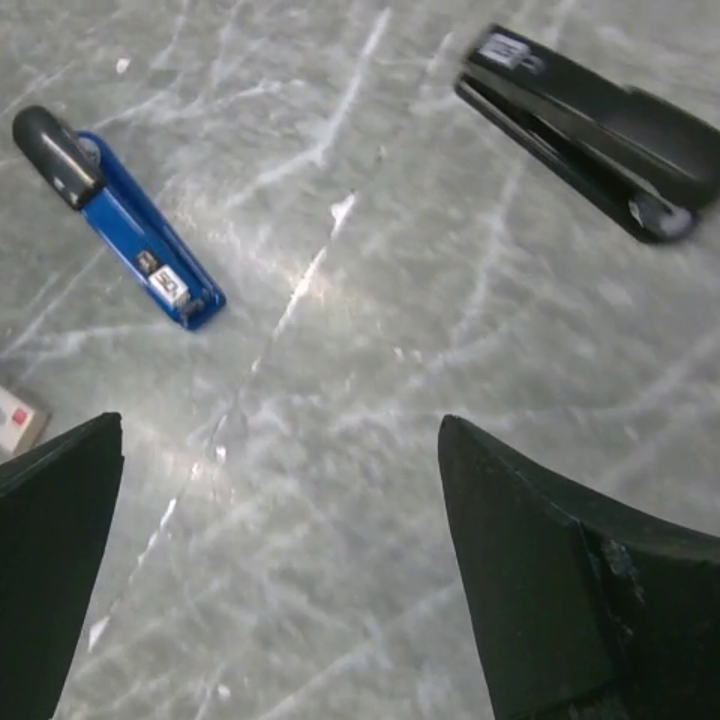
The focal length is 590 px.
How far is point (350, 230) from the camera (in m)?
0.35
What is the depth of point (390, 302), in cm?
34.4
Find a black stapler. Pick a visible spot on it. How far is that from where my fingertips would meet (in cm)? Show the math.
Where the fingertips would meet: pixel (277, 430), depth ≈ 14.9 cm
Black stapler: pixel (642, 158), depth ≈ 27.0 cm
Forward = object depth - fingertip depth = 27.0 - 14.9 = 12.1 cm
Right of the fingertips ≈ 16.4 cm
Down from the fingertips ≈ -11.0 cm
Distance = √(forward² + right² + down²) = √(12.1² + 16.4² + (-11.0)²) = 23.2 cm
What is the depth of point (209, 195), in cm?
36.7
